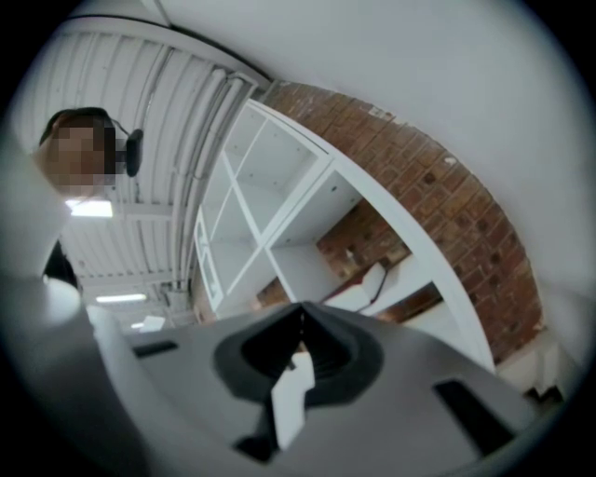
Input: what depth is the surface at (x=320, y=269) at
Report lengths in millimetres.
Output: 449 mm.
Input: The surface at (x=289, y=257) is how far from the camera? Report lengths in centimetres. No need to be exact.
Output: 39 cm.
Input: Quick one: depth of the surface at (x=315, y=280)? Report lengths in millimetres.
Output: 395 mm.
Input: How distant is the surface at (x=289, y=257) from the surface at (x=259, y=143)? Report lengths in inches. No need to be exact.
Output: 16 in.
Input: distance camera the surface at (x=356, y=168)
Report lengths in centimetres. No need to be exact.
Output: 21 cm.
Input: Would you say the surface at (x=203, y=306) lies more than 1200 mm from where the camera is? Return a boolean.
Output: True
